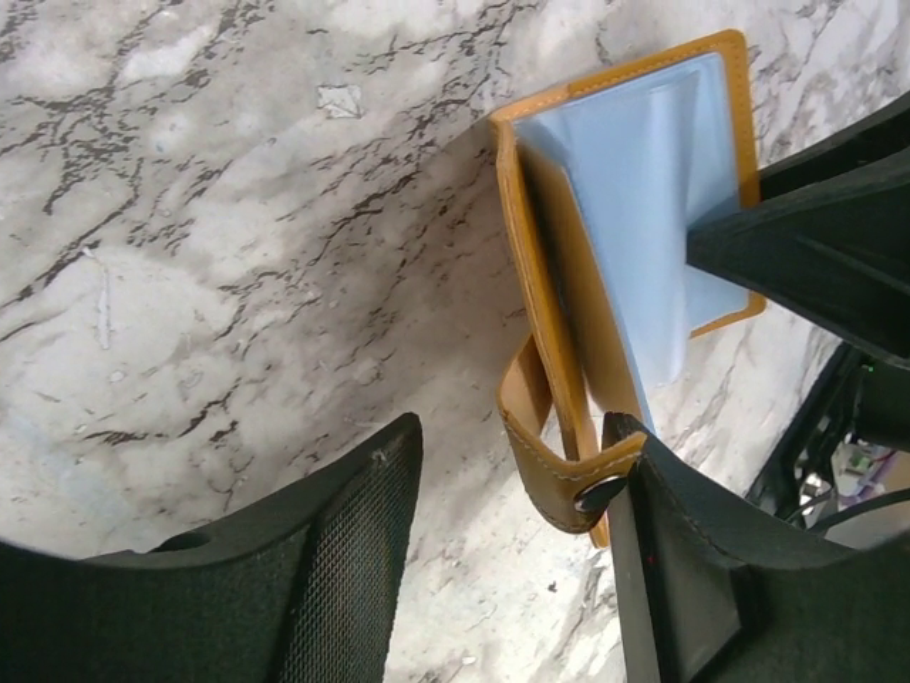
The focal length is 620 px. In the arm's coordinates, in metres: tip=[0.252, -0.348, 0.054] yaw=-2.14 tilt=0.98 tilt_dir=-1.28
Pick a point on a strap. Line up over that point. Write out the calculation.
Strap: at (555, 477)
Where the gripper would land: (415, 393)
Offset right in the picture ≈ -0.010 m (measured parallel to the ground, though from here the point appears right of the landing spot)
Offset up in the picture ≈ -0.003 m
Picture right, in the arm's axes = (cos(yaw), sin(yaw)) = (cos(-2.14), sin(-2.14)) = (-0.539, -0.842)
Picture up, in the arm's axes = (-sin(yaw), cos(yaw)) = (0.842, -0.539)
Move = offset right * picture right + offset up * picture up = -0.010 * (-0.539, -0.842) + (-0.003) * (0.842, -0.539) = (0.003, 0.010) m
Goal = tip + move = (0.252, -0.348) + (0.003, 0.010) = (0.255, -0.338) m
Length of the move = sqrt(0.003^2 + 0.010^2) = 0.010 m
Lined up already (within 0.02 m)? 0.010 < 0.02, so yes
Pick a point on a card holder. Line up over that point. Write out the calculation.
Card holder: at (626, 145)
Where the gripper would land: (415, 393)
Offset right in the picture ≈ 0.054 m
Offset up in the picture ≈ 0.070 m
Picture right, in the arm's axes = (cos(yaw), sin(yaw)) = (cos(-2.14), sin(-2.14)) = (-0.539, -0.842)
Picture up, in the arm's axes = (-sin(yaw), cos(yaw)) = (0.842, -0.539)
Move = offset right * picture right + offset up * picture up = 0.054 * (-0.539, -0.842) + 0.070 * (0.842, -0.539) = (0.030, -0.083) m
Goal = tip + move = (0.252, -0.348) + (0.030, -0.083) = (0.282, -0.431) m
Length of the move = sqrt(0.030^2 + (-0.083)^2) = 0.088 m
Lined up already (within 0.02 m)? 0.088 >= 0.02, so no
